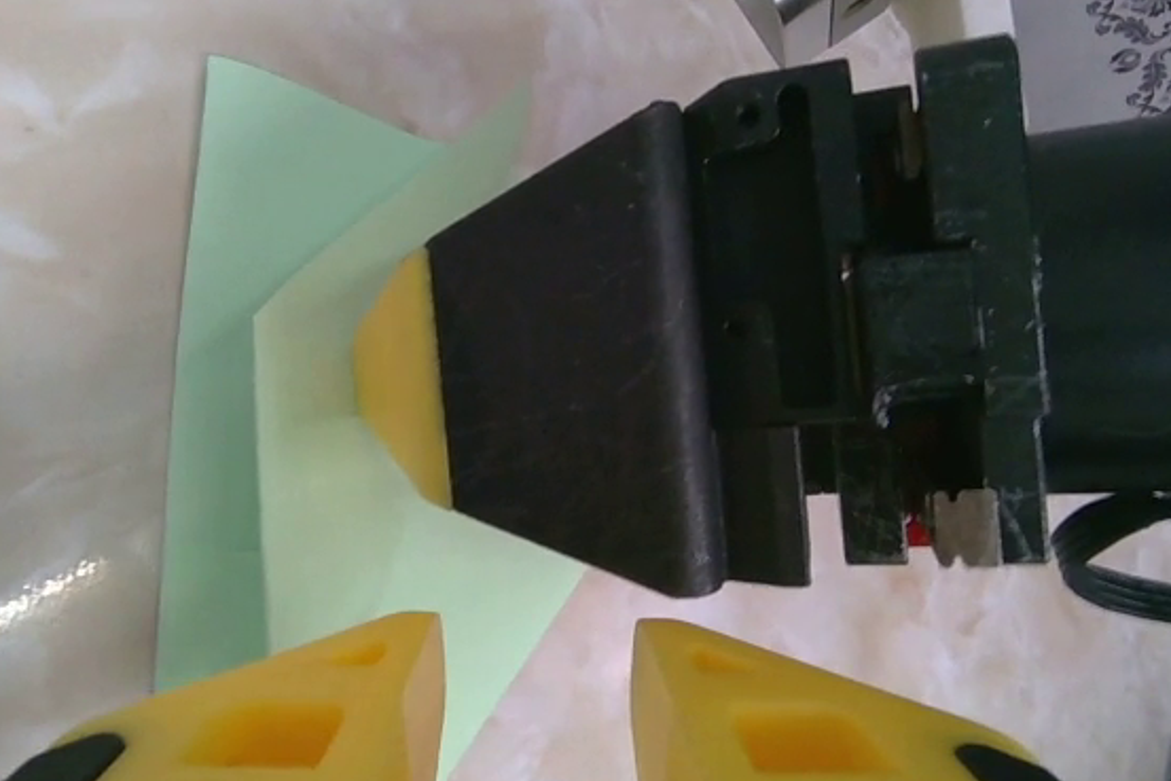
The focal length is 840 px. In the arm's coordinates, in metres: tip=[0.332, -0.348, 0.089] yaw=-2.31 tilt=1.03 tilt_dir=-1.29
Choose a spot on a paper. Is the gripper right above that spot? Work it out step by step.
Paper: pixel (274, 238)
Where the gripper would land: (268, 656)
Offset right in the image ≈ -0.010 m
Offset up in the image ≈ 0.079 m
Image right, in the arm's axes = (cos(yaw), sin(yaw)) = (cos(-2.31), sin(-2.31)) = (-0.674, -0.739)
Image up, in the arm's axes = (-sin(yaw), cos(yaw)) = (0.739, -0.674)
Move = offset right × image right + offset up × image up = -0.010 × (-0.674, -0.739) + 0.079 × (0.739, -0.674) = (0.065, -0.046) m
Target = tip + move = (0.332, -0.348) + (0.065, -0.046) = (0.397, -0.394) m
Distance to move = √(0.065² + (-0.046)²) = 0.080 m
Lined up (within 0.02 m)? 0.080 ≥ 0.02, so no
